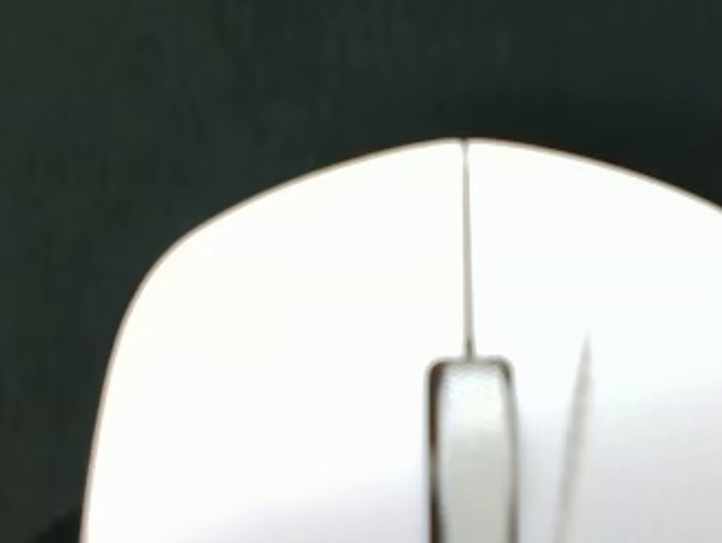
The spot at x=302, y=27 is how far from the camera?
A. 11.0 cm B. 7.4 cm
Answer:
A
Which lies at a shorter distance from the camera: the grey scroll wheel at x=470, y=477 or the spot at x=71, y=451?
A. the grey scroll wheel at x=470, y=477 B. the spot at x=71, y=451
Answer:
A
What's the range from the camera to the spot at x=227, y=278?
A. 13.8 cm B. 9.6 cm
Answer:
B
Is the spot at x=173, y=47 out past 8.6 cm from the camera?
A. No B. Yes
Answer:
B
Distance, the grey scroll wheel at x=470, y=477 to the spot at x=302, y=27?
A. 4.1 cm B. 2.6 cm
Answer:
A
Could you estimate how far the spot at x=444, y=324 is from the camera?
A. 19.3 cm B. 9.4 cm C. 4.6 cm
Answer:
B
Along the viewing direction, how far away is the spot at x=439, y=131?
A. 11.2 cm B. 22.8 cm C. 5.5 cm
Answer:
A
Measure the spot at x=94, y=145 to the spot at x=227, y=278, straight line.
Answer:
2.4 cm
